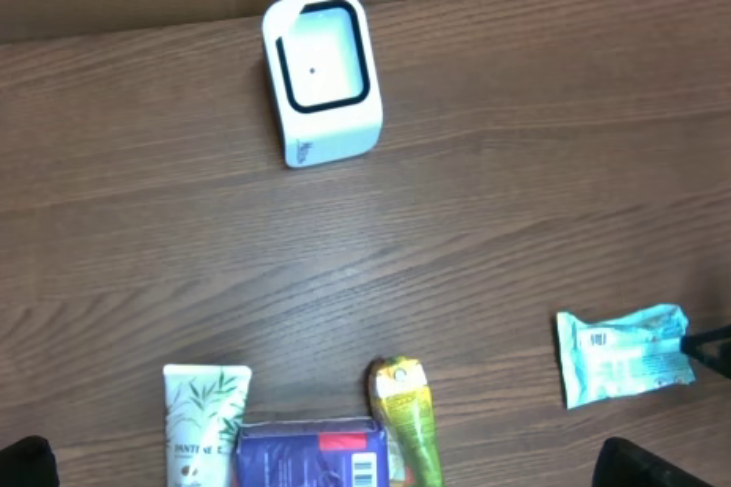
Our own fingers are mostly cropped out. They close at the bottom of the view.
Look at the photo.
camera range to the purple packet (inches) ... 15.4
